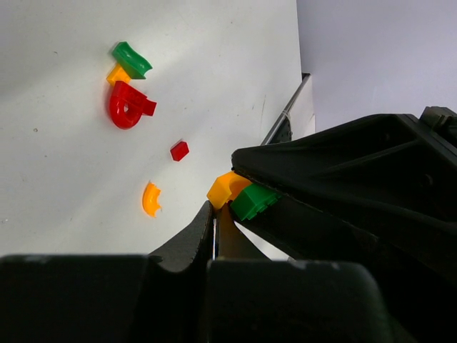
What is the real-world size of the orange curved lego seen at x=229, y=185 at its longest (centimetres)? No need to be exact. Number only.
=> 2
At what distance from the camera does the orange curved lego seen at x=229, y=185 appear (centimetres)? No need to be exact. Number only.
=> 12
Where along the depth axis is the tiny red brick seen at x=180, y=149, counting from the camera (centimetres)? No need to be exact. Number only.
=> 36
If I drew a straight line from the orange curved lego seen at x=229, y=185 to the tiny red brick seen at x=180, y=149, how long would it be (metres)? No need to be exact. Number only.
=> 0.25
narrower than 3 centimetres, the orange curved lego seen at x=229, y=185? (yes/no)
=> yes
